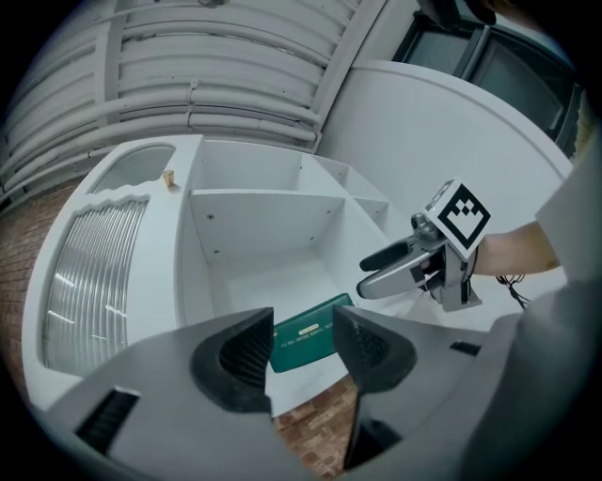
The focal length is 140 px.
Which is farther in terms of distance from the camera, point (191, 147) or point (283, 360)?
point (191, 147)

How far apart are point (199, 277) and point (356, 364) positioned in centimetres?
29.3

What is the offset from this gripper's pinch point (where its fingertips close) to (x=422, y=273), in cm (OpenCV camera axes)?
(12.9, -1.5, 2.0)

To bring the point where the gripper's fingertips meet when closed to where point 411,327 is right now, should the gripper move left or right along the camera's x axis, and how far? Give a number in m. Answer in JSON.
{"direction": "right", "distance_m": 0.040}

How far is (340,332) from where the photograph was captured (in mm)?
83

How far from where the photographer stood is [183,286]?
13.7 cm

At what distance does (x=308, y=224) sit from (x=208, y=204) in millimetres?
280

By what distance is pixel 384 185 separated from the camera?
33.37 inches

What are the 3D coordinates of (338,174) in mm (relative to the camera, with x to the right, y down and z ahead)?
(195, -360, 716)

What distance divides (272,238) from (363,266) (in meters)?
0.263

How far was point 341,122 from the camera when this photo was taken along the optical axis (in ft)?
3.334

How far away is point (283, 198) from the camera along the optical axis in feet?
1.036

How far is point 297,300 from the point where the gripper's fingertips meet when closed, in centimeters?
32.9

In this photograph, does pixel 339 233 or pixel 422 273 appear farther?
pixel 339 233

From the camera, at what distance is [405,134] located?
645 millimetres

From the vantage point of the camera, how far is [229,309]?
0.331 metres

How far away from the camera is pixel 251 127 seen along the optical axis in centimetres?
82.9

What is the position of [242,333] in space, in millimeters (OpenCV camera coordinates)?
(-28, 43, 56)

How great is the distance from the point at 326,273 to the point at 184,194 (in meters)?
0.469

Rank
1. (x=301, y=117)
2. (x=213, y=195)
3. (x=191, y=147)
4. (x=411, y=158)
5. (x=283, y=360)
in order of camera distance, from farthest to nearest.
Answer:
(x=301, y=117) > (x=411, y=158) > (x=191, y=147) > (x=213, y=195) > (x=283, y=360)

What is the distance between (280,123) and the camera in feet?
3.166

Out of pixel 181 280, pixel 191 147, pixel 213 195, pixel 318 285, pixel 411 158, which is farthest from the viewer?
pixel 411 158

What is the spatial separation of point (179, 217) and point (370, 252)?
0.413 m

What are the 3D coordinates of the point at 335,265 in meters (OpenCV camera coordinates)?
(0.115, 0.087, 0.481)

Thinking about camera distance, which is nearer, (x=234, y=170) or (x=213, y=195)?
(x=213, y=195)

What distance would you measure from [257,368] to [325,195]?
37.3cm

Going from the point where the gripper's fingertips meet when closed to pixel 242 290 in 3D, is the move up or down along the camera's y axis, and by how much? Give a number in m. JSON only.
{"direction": "down", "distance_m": 0.090}
